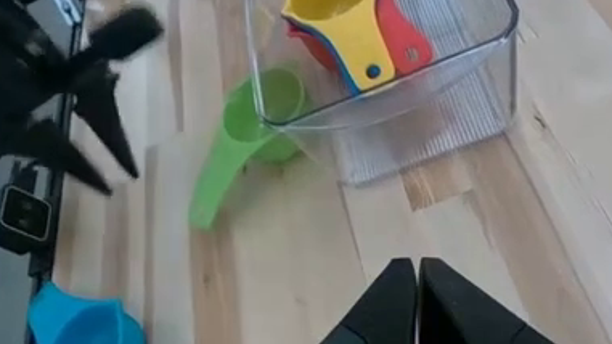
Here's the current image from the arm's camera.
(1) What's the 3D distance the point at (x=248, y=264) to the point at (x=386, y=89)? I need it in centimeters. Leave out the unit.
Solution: 17.8
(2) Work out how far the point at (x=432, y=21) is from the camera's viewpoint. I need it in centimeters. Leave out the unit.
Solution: 42.9
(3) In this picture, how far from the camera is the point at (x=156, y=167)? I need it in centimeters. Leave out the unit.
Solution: 49.3
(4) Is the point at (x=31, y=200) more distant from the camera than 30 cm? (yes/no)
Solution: Yes
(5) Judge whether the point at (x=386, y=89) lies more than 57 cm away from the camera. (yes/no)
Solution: No
